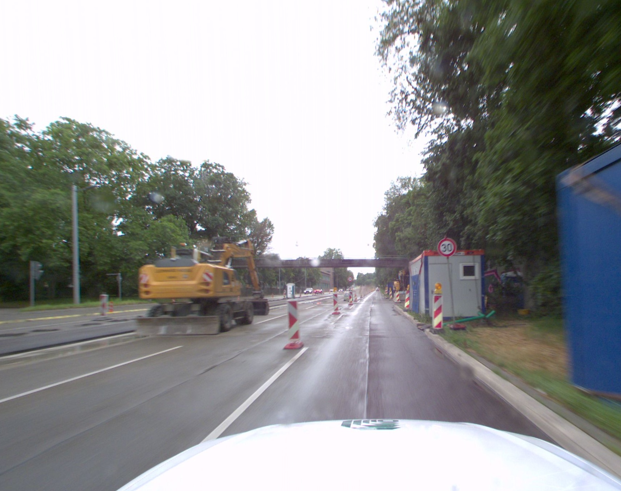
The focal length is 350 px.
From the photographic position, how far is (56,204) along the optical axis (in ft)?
131

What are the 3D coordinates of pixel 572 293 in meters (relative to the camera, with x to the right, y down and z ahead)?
(3.30, 0.58, 3.91)

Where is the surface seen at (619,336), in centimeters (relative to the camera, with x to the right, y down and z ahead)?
(319, 91, 308)

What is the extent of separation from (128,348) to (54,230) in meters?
38.0

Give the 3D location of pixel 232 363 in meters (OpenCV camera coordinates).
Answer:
(-1.56, 2.44, 7.42)

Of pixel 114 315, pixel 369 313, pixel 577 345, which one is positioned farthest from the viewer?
pixel 114 315

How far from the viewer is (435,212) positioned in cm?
2223

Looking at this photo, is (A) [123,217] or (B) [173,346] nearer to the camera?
(B) [173,346]

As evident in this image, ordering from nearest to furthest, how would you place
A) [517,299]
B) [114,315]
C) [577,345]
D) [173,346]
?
[577,345], [173,346], [517,299], [114,315]

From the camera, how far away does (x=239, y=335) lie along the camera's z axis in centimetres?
1194

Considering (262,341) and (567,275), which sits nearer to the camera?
(567,275)

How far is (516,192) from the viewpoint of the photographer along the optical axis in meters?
7.30

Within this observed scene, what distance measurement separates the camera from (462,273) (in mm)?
13439

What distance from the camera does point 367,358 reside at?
23.8 ft

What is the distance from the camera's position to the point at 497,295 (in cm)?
1645

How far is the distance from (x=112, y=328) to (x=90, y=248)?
42193 mm

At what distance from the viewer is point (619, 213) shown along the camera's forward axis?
10.2ft

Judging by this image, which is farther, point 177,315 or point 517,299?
point 517,299

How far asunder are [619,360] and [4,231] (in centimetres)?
5045

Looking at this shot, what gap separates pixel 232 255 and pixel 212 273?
4171mm

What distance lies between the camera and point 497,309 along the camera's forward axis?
15276 millimetres

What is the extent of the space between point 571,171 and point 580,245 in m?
0.91

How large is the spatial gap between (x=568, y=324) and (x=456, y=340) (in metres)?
4.59
